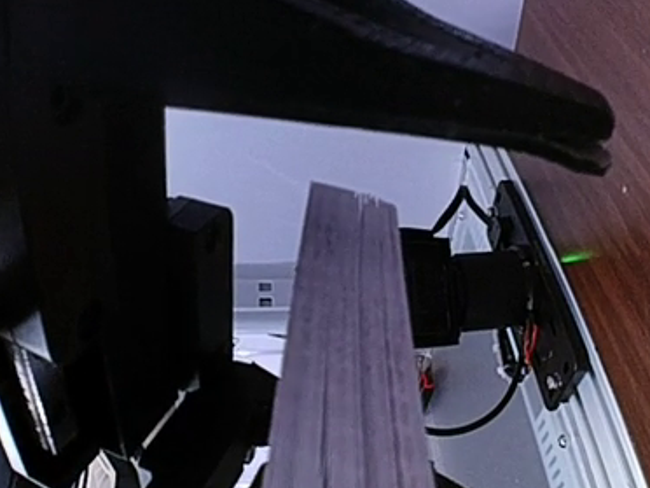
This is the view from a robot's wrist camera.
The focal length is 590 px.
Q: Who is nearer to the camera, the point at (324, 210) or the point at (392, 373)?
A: point at (392, 373)
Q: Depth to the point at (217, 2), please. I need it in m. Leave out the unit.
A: 0.069
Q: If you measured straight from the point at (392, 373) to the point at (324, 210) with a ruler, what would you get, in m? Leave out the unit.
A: 0.044
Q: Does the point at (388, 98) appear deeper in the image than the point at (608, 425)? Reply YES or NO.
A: NO
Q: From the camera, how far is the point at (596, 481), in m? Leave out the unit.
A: 0.351
